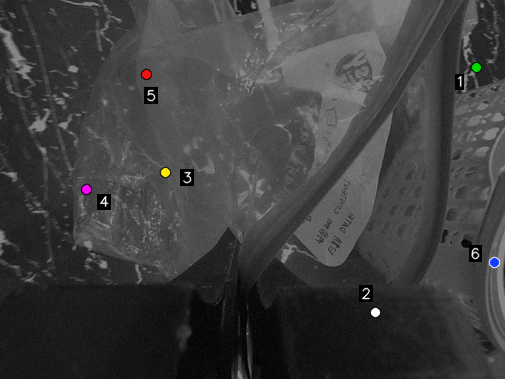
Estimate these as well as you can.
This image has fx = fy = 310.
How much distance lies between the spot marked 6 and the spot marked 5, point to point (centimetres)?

Approximately 31.7cm.

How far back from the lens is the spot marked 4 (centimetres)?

Approximately 27.1cm.

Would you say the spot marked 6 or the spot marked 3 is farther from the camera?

The spot marked 3.

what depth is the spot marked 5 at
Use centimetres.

Approximately 28.6cm.

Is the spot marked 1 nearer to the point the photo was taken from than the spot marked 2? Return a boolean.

False

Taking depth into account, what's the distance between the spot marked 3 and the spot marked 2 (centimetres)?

Approximately 28.0cm.

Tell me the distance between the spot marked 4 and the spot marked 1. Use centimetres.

Approximately 54.2cm.

